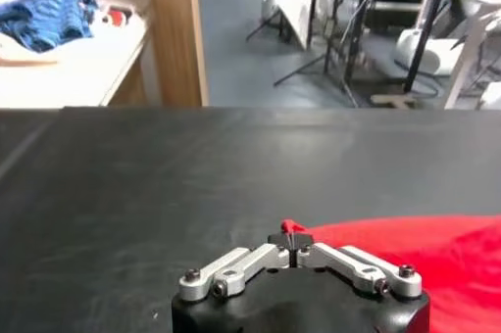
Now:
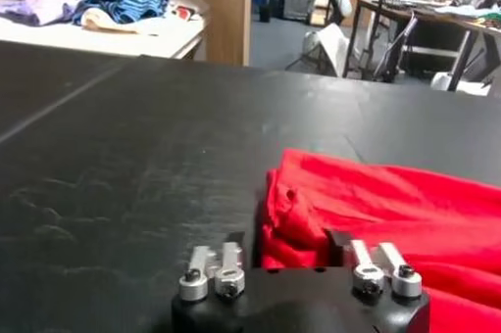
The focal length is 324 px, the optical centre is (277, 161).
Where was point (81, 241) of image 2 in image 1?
out of view
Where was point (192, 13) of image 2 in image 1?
[128, 15]
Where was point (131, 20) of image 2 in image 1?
[49, 45]
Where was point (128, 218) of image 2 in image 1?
out of view
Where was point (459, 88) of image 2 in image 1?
[426, 48]
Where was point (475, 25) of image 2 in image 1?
out of view
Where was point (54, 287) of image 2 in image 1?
out of view
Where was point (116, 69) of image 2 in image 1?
[29, 141]
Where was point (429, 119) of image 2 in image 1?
[429, 168]
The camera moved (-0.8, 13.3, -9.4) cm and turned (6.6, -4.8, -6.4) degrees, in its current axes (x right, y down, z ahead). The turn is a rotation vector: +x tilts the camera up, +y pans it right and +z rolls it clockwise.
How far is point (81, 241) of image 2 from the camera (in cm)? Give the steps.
Match in image 1: out of view, so can't triangulate
Depth ≈ 20.6 cm
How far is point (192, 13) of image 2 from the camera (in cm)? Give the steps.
Match in image 1: (128, 15)
Lens distortion: small
Corrected for the turn = (128, 15) rotated by (-6.6, 4.8, 6.4) degrees = (179, 49)
Disparity in y = 49 − 13 = 36 px
Pixels from centre = 49 − 161 = -112 px
Depth = (focal length × move down − pixels from centre × move ahead) ÷ disparity = (324 × 13.3 − (-112) × (-9.4)) ÷ 36 = (4309.2 − 1052.8) ÷ 36 = 3256.4 ÷ 36 = 90.5 cm
